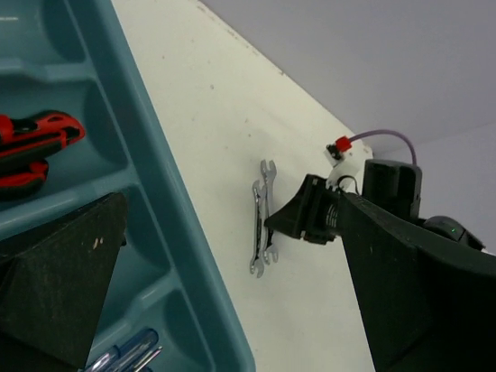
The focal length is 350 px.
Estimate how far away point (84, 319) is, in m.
0.111
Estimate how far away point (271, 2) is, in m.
0.619
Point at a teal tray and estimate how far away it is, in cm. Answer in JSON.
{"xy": [37, 24], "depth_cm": 37.7}
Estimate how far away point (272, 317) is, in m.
0.547
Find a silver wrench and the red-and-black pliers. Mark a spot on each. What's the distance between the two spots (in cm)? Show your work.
Silver wrench: at (270, 173), depth ≈ 64.1 cm
Red-and-black pliers: at (1, 151), depth ≈ 28.9 cm
Difference across the image ≈ 25.0 cm
Depth difference = 64.1 - 28.9 = 35.2 cm
Straight-line distance = √(difference across the image² + depth difference²) = √(25.0² + 35.2²) = 43.2 cm
